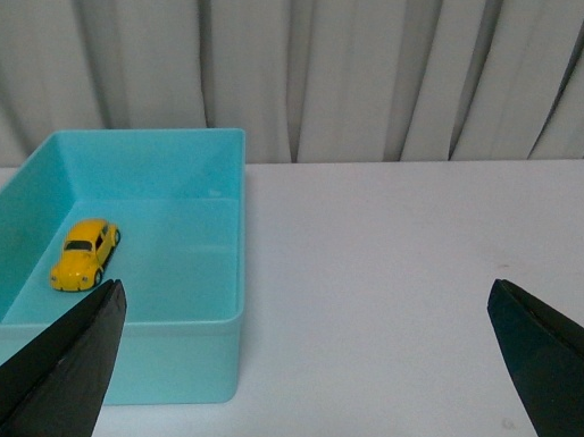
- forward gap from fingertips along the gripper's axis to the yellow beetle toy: 27 cm
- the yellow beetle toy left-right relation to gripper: Left
